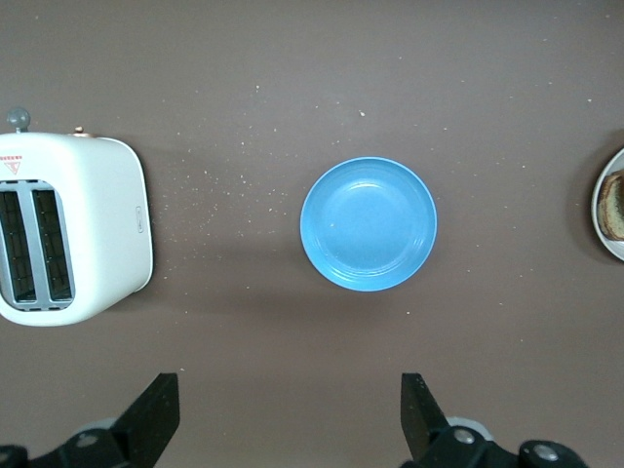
Depth aside, aligning with the toaster needs a move of 0.255 m to the left and 0.044 m up.
The side of the gripper that the blue plate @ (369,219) is on is the right.
The depth of the toaster is 0.415 m.
In the gripper's forward direction, the gap from the tips to the blue plate measures 0.405 m.
The vertical component of the blue plate's offset from the gripper axis, in the wrist image, is 0.054 m up.
